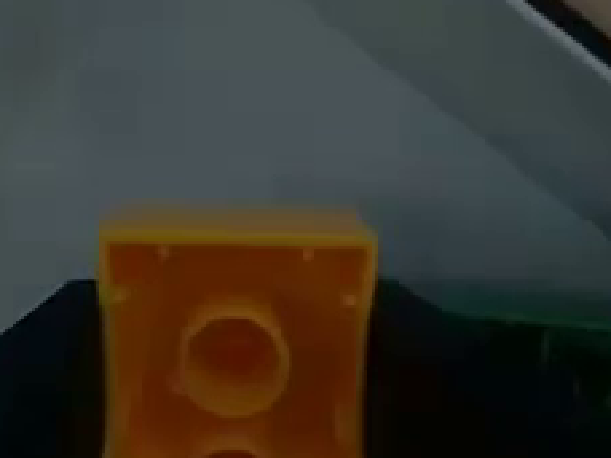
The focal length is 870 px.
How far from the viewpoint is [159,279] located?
0.336 ft

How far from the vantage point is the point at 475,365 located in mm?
86

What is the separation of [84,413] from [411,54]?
0.302 feet

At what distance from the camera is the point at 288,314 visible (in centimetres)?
10.5

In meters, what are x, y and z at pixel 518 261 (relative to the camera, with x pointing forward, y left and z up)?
(0.170, -0.038, -0.006)

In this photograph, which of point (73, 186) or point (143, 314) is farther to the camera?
point (73, 186)

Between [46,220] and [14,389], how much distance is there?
8.8cm

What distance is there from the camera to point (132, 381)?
104mm

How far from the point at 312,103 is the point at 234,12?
0.022 m

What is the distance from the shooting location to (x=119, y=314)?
10.2cm

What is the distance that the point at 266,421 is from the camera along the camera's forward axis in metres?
0.107

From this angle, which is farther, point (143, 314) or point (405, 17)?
point (405, 17)

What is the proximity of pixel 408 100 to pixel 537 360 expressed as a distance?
1.95 inches

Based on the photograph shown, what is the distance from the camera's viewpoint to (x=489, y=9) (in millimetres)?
123

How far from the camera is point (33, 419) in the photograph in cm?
6.9

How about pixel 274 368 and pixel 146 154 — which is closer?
pixel 274 368

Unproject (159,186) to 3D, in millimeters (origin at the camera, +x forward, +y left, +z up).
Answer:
(158, 27, 8)
